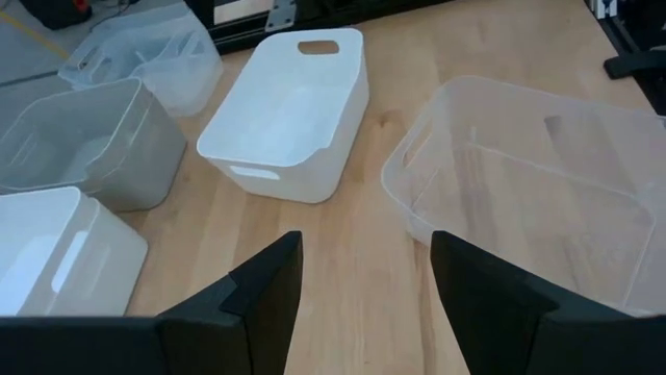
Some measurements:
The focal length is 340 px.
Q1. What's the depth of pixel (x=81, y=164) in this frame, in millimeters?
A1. The depth is 506mm.

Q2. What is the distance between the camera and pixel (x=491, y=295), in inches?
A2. Maybe 2.8in.

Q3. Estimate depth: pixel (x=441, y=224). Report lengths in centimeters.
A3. Somewhere near 31.6cm.

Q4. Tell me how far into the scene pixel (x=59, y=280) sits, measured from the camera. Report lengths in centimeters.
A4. 29.3cm.

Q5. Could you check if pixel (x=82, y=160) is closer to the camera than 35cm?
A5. no

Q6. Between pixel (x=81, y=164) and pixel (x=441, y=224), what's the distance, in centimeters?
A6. I get 52.6cm.

